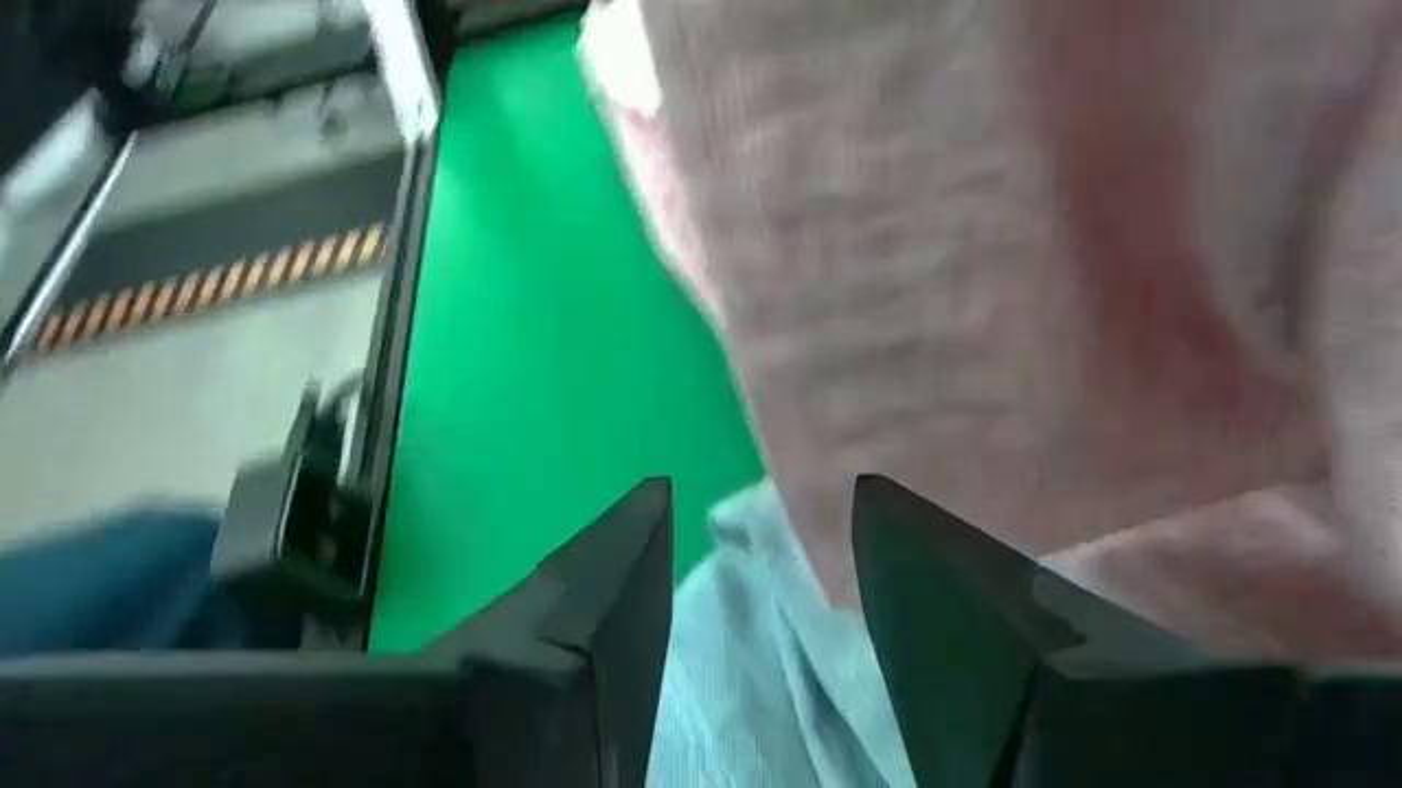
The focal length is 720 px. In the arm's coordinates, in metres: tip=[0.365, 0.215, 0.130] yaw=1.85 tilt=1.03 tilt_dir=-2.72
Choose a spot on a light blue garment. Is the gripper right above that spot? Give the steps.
Light blue garment: pixel (756, 635)
Going straight down, the gripper lands at: (829, 682)
Gap right in the image ≈ -0.019 m
Gap up in the image ≈ 0.016 m
Image right, in the arm's axes = (cos(yaw), sin(yaw)) = (cos(1.85), sin(1.85)) = (-0.276, 0.961)
Image up, in the arm's axes = (-sin(yaw), cos(yaw)) = (-0.961, -0.276)
Move = gap right × image right + gap up × image up = -0.019 × (-0.276, 0.961) + 0.016 × (-0.961, -0.276) = (-0.010, -0.023) m
Target = tip + move = (0.365, 0.215) + (-0.010, -0.023) = (0.355, 0.192) m
Length of the move = √((-0.010)² + (-0.023)²) = 0.025 m
Lined up (within 0.02 m)? 0.025 ≥ 0.02, so no
